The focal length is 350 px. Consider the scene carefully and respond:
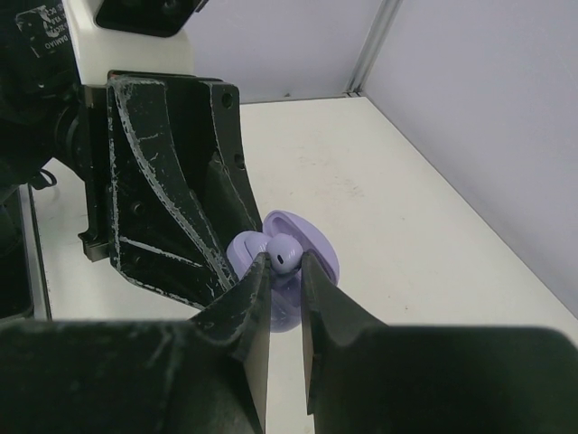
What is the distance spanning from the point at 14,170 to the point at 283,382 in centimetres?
31.8

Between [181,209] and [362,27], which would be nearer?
[181,209]

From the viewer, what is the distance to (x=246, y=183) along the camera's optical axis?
0.191 m

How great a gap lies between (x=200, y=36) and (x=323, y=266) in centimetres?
64.0

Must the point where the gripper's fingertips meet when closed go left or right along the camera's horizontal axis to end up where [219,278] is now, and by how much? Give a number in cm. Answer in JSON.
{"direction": "left", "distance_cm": 3.1}

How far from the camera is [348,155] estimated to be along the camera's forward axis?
691 millimetres

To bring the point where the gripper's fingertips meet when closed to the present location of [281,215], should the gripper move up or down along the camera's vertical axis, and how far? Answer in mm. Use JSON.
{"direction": "up", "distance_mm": 19}

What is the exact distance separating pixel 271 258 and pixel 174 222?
5.9cm

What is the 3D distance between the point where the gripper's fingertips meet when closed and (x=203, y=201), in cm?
6.9

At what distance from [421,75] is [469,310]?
49.8 centimetres

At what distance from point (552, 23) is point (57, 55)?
665 mm

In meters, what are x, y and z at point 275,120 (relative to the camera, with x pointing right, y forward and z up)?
(-0.031, 0.699, 0.196)

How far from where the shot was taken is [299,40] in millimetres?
750

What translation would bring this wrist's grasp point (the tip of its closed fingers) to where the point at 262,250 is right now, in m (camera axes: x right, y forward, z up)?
(-0.011, 0.006, 0.004)

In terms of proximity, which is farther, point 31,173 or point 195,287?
point 31,173

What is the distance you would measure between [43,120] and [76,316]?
23.9cm

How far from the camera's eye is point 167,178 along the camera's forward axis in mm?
159

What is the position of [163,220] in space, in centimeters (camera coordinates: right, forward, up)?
(-6.3, 17.6, 0.0)

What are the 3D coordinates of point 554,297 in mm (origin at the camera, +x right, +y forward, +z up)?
(449, 592, -133)

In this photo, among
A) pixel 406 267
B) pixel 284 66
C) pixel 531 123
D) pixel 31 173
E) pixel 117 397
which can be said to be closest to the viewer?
pixel 117 397

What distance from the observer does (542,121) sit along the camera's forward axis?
0.573 meters

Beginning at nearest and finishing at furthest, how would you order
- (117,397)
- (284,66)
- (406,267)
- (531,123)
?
(117,397) < (406,267) < (531,123) < (284,66)

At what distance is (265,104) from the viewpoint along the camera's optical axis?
2.378 ft

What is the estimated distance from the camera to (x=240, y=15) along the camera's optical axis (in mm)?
654

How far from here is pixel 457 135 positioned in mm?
705

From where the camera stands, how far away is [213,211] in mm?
190

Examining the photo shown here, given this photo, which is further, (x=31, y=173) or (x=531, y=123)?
(x=531, y=123)
